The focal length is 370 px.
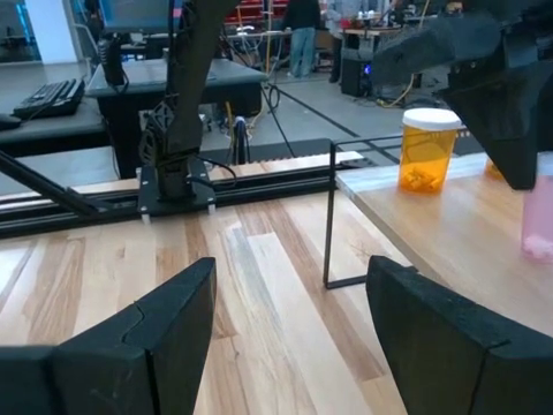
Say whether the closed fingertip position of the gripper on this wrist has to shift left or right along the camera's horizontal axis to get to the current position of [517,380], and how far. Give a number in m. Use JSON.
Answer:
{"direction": "right", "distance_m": 0.029}

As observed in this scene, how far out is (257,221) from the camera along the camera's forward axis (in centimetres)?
59.0

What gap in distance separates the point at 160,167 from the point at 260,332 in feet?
1.052

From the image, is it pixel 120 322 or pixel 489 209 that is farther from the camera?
pixel 489 209

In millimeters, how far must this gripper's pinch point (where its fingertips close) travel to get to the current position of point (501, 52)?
161

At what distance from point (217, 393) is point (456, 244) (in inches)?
9.18

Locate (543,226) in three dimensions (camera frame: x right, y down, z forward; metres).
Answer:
(0.167, 0.012, 0.240)

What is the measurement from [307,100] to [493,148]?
4.724 m

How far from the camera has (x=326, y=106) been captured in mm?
4490

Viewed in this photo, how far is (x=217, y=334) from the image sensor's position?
1.264 ft

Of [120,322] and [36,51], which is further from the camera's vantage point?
[36,51]

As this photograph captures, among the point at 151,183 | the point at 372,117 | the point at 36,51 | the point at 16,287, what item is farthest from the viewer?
the point at 36,51

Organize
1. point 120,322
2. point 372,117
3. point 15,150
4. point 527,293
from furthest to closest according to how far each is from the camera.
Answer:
point 372,117, point 15,150, point 527,293, point 120,322

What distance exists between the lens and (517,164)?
0.729 ft

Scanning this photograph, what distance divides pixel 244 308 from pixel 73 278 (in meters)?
0.234

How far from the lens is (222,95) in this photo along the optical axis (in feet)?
3.283

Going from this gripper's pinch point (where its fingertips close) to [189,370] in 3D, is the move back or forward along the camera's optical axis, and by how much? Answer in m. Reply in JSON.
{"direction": "back", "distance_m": 0.031}

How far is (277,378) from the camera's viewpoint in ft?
1.109

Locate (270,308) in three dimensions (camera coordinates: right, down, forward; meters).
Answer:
(-0.008, 0.113, 0.419)

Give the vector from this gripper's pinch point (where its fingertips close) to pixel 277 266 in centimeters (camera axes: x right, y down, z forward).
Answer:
(-0.5, 5.8, 37.7)

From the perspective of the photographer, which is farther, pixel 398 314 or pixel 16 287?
pixel 16 287

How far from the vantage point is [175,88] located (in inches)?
19.40

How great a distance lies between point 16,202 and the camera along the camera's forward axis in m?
0.638

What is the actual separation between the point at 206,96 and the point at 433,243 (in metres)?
0.842

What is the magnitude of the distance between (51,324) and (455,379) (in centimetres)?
44.5

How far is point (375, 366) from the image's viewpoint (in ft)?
1.151

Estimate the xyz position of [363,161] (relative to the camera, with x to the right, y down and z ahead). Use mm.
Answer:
(172, -90, 750)
